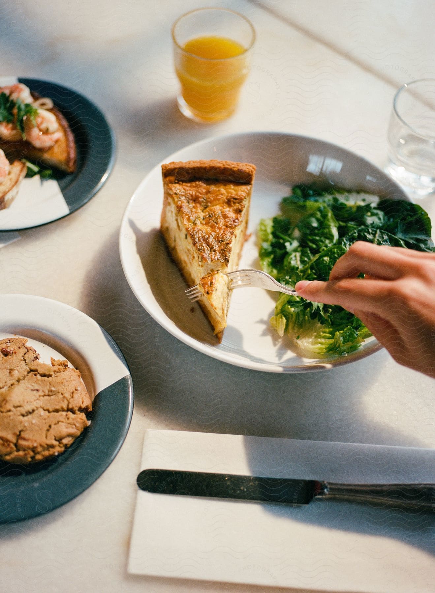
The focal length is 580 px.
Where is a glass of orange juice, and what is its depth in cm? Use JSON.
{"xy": [211, 62], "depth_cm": 48.1}
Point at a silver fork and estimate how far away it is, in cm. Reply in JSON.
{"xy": [246, 283], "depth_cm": 42.4}
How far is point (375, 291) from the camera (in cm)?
35.8
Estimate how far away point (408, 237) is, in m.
0.460
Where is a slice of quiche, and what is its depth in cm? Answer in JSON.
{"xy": [207, 226], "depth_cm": 43.7}
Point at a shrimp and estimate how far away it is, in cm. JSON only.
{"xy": [43, 130], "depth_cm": 48.2}
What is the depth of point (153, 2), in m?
0.614
